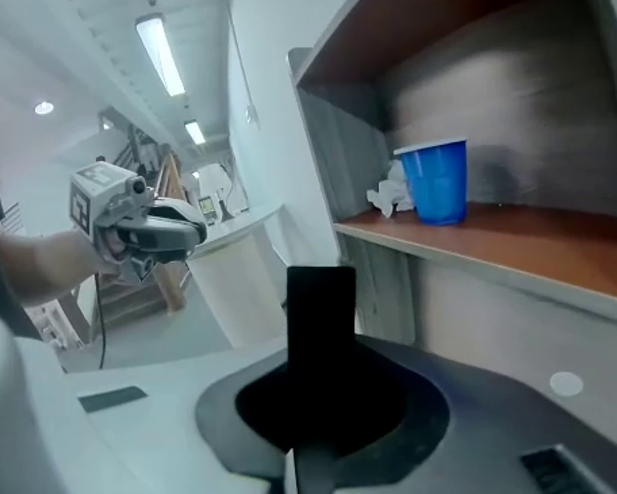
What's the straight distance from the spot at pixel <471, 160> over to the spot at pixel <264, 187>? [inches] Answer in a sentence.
The direct distance between the spot at pixel <471, 160> and the spot at pixel <264, 187> works out to 65.4 in.
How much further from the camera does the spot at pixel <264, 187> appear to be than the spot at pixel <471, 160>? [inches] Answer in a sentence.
With the spot at pixel <471, 160> set to zero depth, the spot at pixel <264, 187> sits at 59.5 in.
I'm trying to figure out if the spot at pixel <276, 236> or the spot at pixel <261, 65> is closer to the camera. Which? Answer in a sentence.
Looking at the spot at pixel <276, 236> and the spot at pixel <261, 65>, what sits nearer the lens is the spot at pixel <261, 65>.
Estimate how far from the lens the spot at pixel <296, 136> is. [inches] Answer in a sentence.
The picture puts the spot at pixel <296, 136> at a depth of 25.3 in.
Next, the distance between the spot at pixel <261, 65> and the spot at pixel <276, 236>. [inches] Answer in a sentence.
In the real scene, the spot at pixel <261, 65> and the spot at pixel <276, 236> are separated by 55.1 in, point to point.
